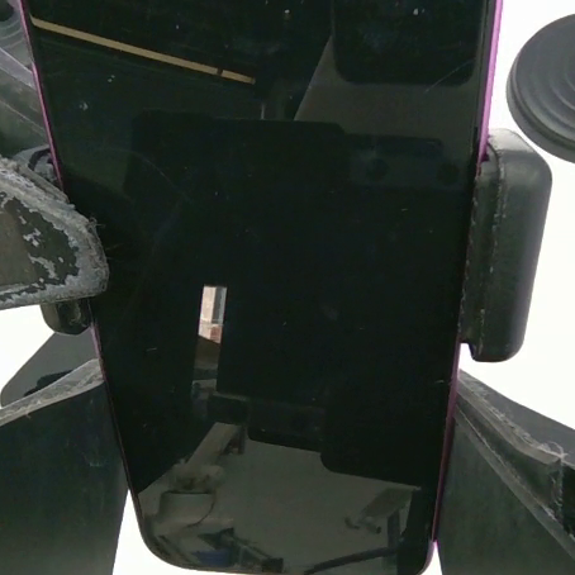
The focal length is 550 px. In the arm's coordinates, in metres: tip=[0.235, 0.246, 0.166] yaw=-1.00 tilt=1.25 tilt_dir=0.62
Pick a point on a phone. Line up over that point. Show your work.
Phone: pixel (265, 126)
Going straight down, the gripper lands at: (280, 368)
Error right in the image ≈ 0.009 m (measured in the arm's xy plane; from this camera angle, the point appears left of the landing spot)
Error up in the image ≈ 0.020 m
Image right, in the arm's axes = (cos(yaw), sin(yaw)) = (cos(-1.00), sin(-1.00)) = (0.540, -0.841)
Image up, in the arm's axes = (-sin(yaw), cos(yaw)) = (0.841, 0.540)
Move = error right × image right + error up × image up = 0.009 × (0.540, -0.841) + 0.020 × (0.841, 0.540) = (0.022, 0.003) m
New position = tip + move = (0.235, 0.246) + (0.022, 0.003) = (0.257, 0.249) m
Length of the move = √(0.022² + 0.003²) = 0.022 m
Lined up to begin with (within 0.02 m)? 0.022 ≥ 0.02, so no
